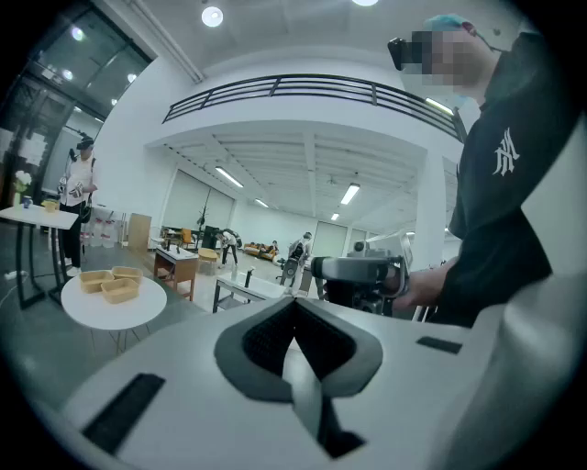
Depth comparison of the surface at (243, 181) and the surface at (363, 170): the farther is the surface at (243, 181).
distance from the surface at (243, 181) to the surface at (180, 176) is roughly 1.95 m
The depth of the surface at (180, 176) is 3.29 m.
The distance between the lens and the surface at (307, 182) is 3.23 m.
Of the pair the surface at (215, 303) and the surface at (204, 162), the one farther out is the surface at (204, 162).
